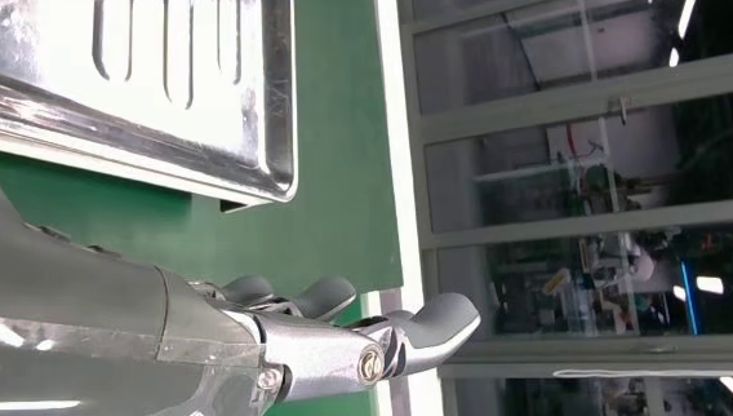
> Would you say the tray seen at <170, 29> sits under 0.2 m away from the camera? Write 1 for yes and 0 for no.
0
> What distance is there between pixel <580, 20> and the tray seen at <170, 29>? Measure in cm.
Approximately 300.6 cm.
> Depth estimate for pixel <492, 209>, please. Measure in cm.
Approximately 299.8 cm.
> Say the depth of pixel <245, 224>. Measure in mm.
Approximately 486 mm.
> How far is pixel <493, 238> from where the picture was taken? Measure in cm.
Approximately 293.9 cm.
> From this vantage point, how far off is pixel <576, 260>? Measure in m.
Approximately 2.847 m.
